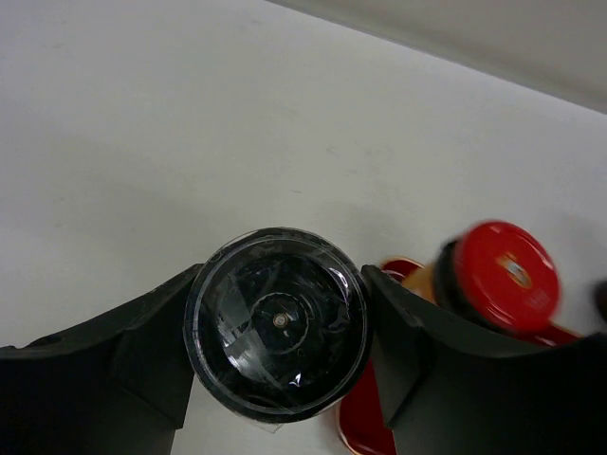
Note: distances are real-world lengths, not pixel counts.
- range pixel x=259, y=239 to pixel x=346, y=309: 4 cm.
- distance camera to pixel x=346, y=309: 12 cm.
- camera depth of pixel x=259, y=239: 13 cm.
- pixel x=182, y=336 range from camera: 11 cm.
- pixel x=116, y=423–pixel x=521, y=98 distance: 60 cm.
- nearer to lens (pixel x=116, y=423 / pixel x=193, y=27): Pixel x=116, y=423.
- pixel x=182, y=336 ↔ pixel x=193, y=27 distance: 42 cm.
- closer to viewer pixel x=521, y=98 vs pixel x=18, y=314: Pixel x=18, y=314.
